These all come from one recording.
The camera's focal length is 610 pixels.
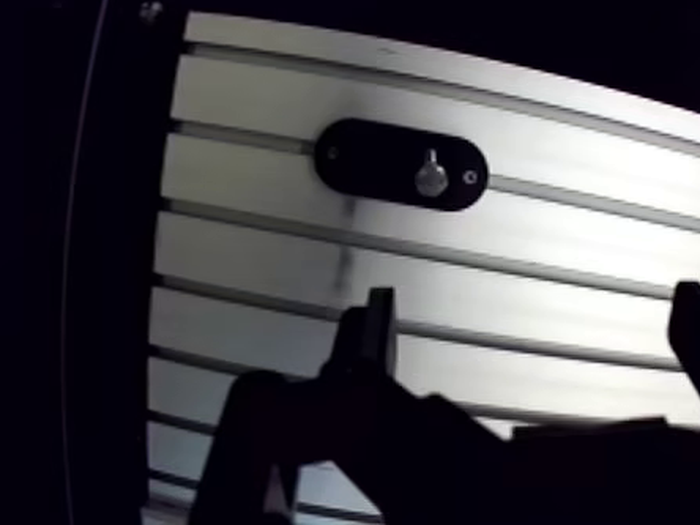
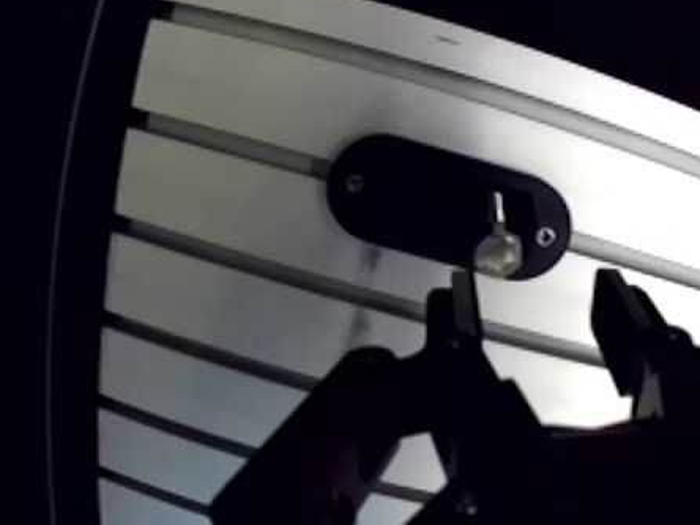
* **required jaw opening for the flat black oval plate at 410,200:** 4.6 cm
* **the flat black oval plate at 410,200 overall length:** 10.5 cm
